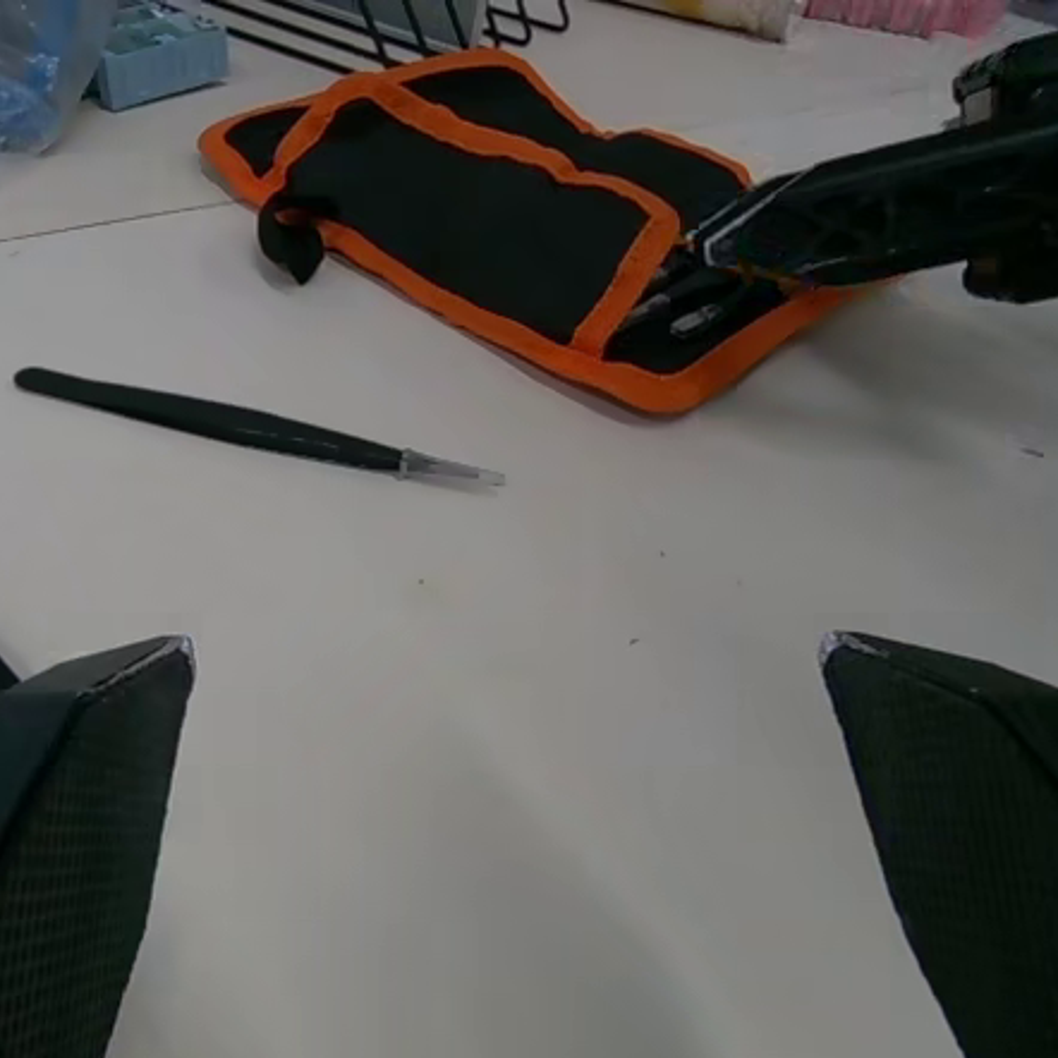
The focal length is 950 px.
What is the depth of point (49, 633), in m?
0.182
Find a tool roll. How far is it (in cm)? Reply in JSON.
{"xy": [530, 226], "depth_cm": 28.4}
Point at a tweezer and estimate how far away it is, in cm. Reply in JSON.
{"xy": [199, 417], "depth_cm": 23.1}
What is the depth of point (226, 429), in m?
0.230
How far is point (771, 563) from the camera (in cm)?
21.3
